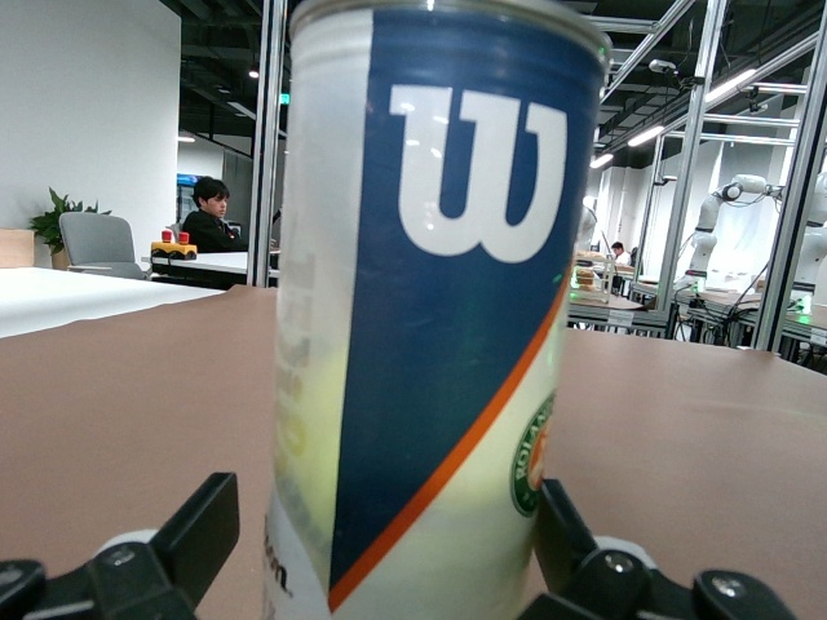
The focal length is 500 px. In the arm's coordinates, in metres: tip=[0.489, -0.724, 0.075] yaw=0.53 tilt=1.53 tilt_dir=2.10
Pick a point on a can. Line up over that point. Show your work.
Can: at (439, 310)
Spot straight below the gripper: below the picture
Offset right in the picture: about 0.008 m
Offset up in the picture: about -0.057 m (as if seen from straight overhead; perspective puts the point's pixel above the landing spot)
Picture right, in the arm's axes = (cos(yaw), sin(yaw)) = (cos(0.53), sin(0.53)) = (0.863, 0.506)
Picture up, in the arm's axes = (-sin(yaw), cos(yaw)) = (-0.506, 0.863)
Move = offset right * picture right + offset up * picture up = 0.008 * (0.863, 0.506) + (-0.057) * (-0.506, 0.863) = (0.036, -0.045) m
Goal = tip + move = (0.489, -0.724) + (0.036, -0.045) = (0.525, -0.769) m
Distance to move = sqrt(0.036^2 + (-0.045)^2) = 0.058 m
Lined up before the move (within 0.02 m)? 0.058 >= 0.02, so no
